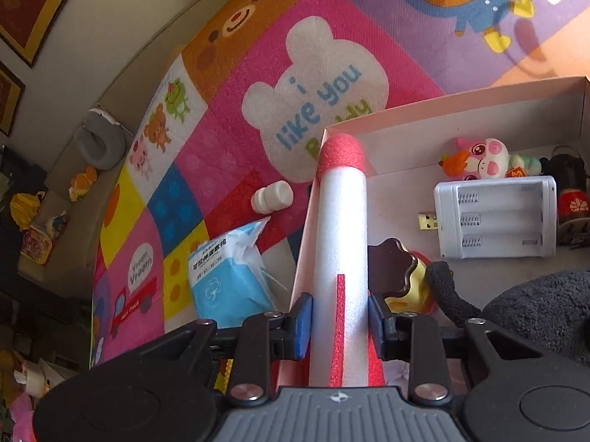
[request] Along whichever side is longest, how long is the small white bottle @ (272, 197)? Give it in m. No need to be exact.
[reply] 0.04 m
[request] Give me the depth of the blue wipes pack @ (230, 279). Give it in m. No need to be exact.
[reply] 0.23 m
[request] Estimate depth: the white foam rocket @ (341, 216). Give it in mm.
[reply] 146 mm
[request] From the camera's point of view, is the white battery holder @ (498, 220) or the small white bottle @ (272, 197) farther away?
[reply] the small white bottle
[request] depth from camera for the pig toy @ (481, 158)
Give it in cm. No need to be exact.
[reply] 19 cm
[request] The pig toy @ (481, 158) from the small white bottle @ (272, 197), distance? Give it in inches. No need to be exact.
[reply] 7 in
